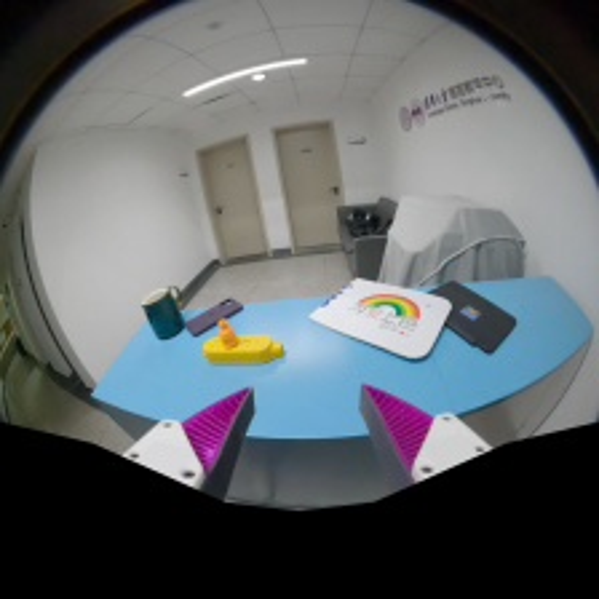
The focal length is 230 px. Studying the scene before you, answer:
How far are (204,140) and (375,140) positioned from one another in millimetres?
2675

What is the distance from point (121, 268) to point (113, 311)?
44.2cm

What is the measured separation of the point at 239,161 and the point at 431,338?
12.350 ft

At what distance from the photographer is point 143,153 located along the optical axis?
1901 millimetres

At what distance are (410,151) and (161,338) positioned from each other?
8.469ft

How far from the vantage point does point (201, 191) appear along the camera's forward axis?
3276mm

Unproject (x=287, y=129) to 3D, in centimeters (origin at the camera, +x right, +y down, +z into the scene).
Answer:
(-19.0, -256.1, 285.7)

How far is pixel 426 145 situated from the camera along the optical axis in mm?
1485

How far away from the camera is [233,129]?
279.8 cm

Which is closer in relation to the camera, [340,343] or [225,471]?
[225,471]

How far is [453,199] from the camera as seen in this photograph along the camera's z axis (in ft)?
2.903

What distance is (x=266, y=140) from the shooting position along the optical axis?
9.513 feet

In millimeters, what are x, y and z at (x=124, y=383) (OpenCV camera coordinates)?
(-423, 204, 411)

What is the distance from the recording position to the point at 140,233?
2067 millimetres

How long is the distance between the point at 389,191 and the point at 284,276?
190.8 cm

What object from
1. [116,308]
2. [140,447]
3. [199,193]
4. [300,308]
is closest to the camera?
[140,447]

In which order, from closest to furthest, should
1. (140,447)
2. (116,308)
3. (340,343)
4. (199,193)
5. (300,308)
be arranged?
(140,447), (340,343), (300,308), (116,308), (199,193)

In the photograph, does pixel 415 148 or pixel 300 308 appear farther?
pixel 415 148

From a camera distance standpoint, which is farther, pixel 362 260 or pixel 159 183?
pixel 159 183

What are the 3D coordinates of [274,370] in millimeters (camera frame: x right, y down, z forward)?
(-48, 133, 421)

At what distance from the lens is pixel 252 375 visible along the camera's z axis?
415mm

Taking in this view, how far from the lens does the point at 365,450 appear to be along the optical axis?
1.024 ft

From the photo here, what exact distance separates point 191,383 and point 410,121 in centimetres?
257.9
